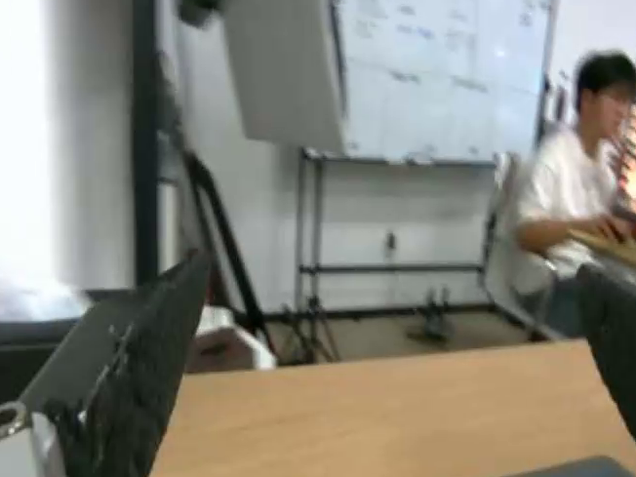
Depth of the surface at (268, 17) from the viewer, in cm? The depth is 167.1 cm.
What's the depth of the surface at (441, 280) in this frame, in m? Depth: 3.444 m.
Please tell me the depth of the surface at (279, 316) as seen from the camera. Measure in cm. Estimated at 317.2 cm.
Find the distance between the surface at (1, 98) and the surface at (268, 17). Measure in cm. approx 120.6 cm
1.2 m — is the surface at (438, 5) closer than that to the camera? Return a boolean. False
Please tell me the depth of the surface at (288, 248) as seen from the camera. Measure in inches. 123.3 in or so.
